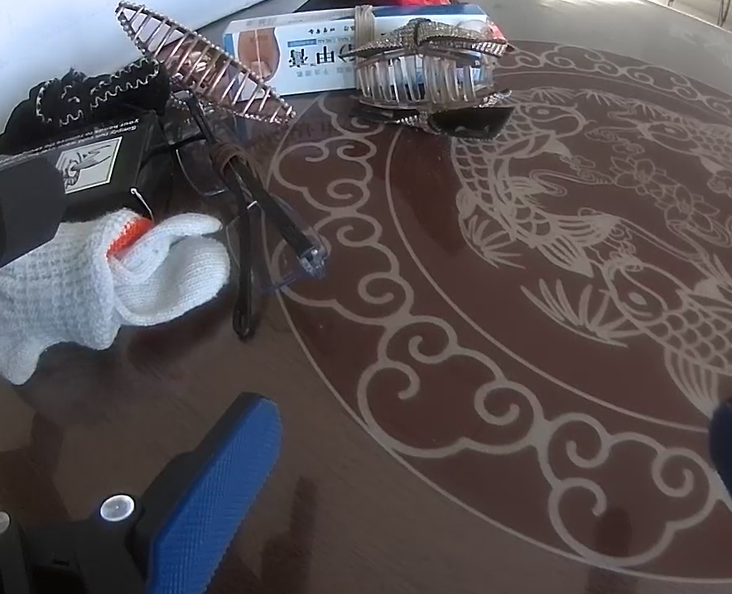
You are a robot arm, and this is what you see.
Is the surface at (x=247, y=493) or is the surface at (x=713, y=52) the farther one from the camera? surface at (x=713, y=52)
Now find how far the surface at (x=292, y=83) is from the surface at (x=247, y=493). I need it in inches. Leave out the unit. 8.7
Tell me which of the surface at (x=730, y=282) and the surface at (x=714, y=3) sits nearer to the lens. surface at (x=730, y=282)
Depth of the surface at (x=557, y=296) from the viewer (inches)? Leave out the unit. 6.6
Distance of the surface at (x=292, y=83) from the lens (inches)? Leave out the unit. 10.1
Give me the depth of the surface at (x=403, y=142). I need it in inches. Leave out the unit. 9.1
